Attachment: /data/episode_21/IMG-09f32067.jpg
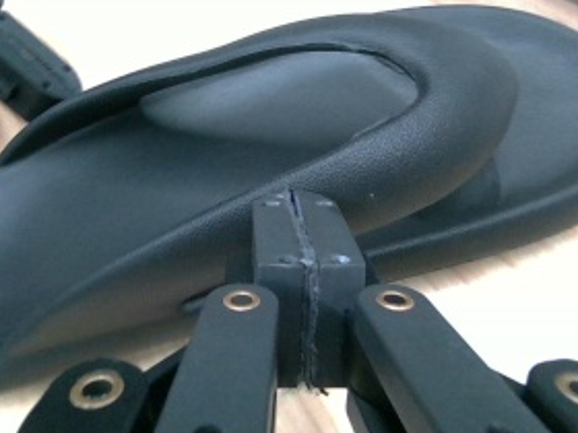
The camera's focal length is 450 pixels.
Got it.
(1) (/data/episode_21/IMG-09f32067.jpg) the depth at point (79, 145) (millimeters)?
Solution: 166 mm
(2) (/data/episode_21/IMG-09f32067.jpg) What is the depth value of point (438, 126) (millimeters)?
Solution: 100 mm
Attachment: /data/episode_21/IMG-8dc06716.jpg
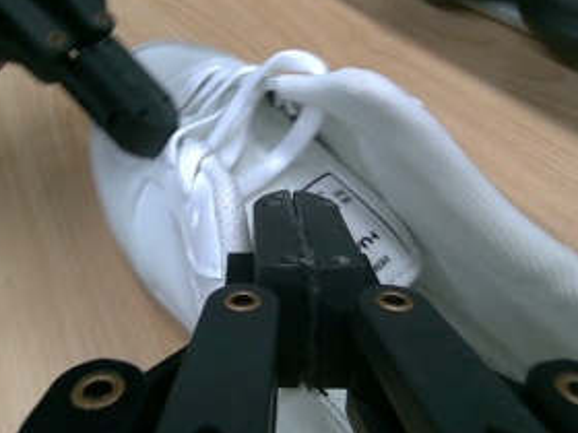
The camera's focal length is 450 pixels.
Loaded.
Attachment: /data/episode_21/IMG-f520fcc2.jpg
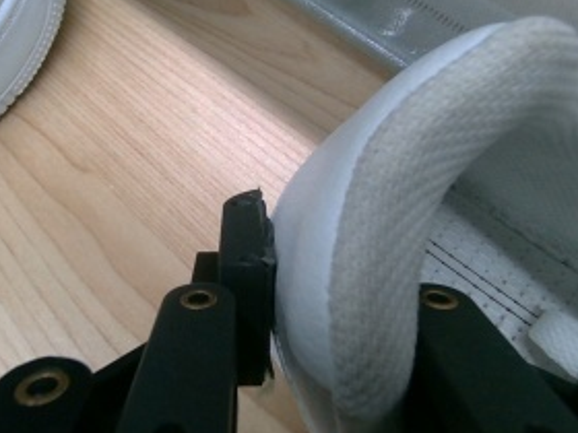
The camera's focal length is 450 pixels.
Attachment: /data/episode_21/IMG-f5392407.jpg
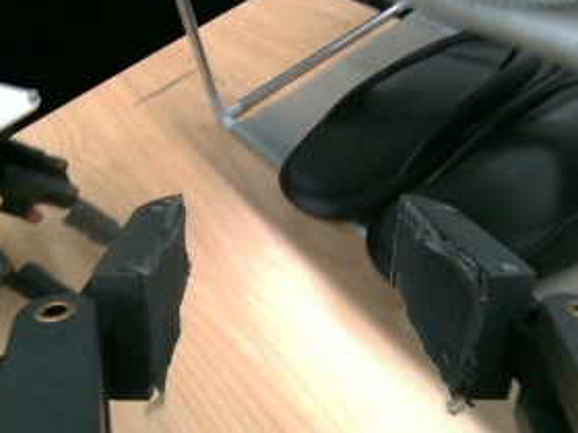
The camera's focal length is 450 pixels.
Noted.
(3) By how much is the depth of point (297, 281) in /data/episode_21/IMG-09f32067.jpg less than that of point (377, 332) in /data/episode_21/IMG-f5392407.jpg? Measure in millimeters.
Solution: 215 mm
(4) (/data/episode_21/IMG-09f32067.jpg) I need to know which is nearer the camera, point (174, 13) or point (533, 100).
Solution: Point (533, 100)
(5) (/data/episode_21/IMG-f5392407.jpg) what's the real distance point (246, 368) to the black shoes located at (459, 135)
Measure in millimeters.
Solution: 217 mm
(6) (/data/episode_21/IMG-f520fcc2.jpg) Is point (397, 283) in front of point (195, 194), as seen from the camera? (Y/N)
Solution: Y
